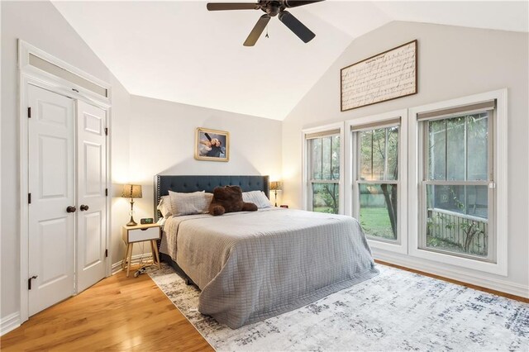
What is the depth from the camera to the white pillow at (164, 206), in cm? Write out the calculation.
Opposite edges: (163, 195), (166, 218)
True span across the line of sight: about 33.8 cm
Span in pixels = sqrt((166 - 163)^2 + (218 - 195)^2) = 23 px
Focal length: about 260 px
Depth = focal length * true span / span in pixels = 260 * 33.8 / 23 = 382.1 cm
